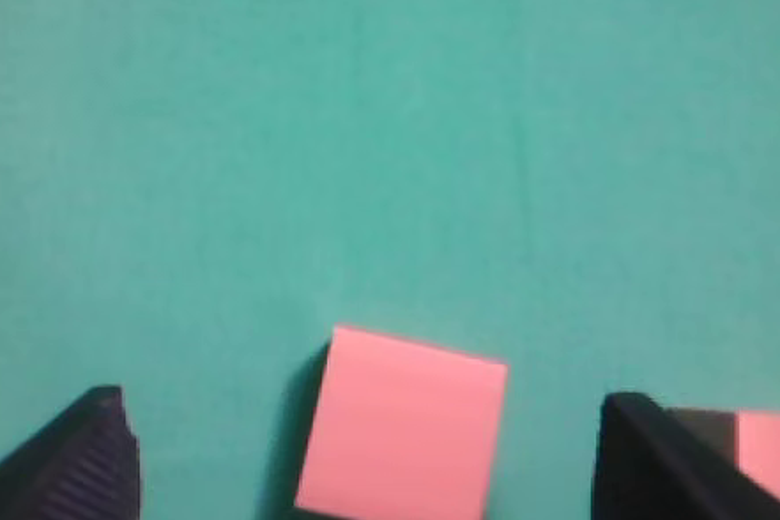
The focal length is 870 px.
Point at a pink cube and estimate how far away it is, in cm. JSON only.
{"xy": [407, 412], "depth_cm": 14.0}
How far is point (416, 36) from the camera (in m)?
0.190
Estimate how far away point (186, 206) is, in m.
0.177
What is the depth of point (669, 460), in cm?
9.5
